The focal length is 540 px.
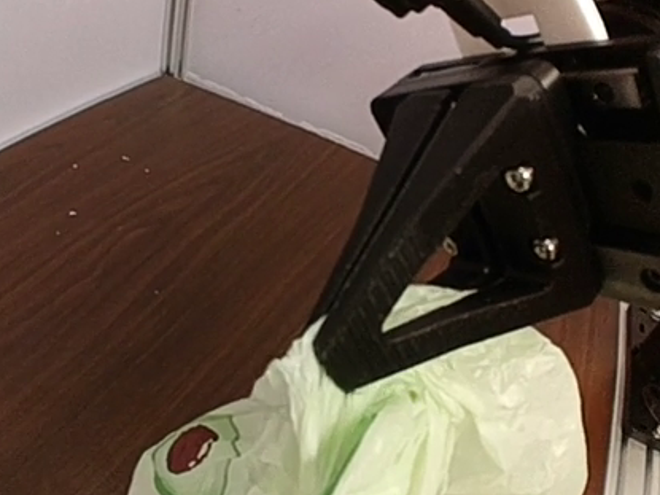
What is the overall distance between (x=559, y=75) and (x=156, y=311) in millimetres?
368

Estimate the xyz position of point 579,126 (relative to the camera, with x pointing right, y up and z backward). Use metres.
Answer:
(0.065, 0.032, -0.127)

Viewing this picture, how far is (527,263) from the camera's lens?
0.138 metres

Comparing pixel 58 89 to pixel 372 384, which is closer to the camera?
pixel 372 384

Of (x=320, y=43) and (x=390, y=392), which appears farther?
(x=320, y=43)

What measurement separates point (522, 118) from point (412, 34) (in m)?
0.571

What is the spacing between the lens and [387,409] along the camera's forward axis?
12.0 cm

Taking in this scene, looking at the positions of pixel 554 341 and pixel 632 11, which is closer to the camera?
pixel 632 11

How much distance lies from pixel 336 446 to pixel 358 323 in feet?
0.090

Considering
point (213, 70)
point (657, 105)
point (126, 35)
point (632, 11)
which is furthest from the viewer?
point (213, 70)

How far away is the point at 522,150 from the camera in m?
0.119

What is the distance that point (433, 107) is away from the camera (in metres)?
0.138

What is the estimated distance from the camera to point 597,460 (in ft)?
1.271

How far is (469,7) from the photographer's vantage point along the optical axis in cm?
12.3

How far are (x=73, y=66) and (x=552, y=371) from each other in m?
0.681

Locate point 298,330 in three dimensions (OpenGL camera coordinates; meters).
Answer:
(-0.026, -0.068, -0.434)

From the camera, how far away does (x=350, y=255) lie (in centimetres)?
12.8

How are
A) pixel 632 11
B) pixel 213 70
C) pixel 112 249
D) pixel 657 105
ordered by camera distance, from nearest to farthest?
pixel 657 105 < pixel 632 11 < pixel 112 249 < pixel 213 70

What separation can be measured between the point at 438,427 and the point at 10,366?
341 mm

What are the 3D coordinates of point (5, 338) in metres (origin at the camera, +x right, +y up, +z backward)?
(-0.249, -0.069, -0.356)

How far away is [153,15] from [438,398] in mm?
757

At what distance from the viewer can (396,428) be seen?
115mm

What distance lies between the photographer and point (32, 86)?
575 mm
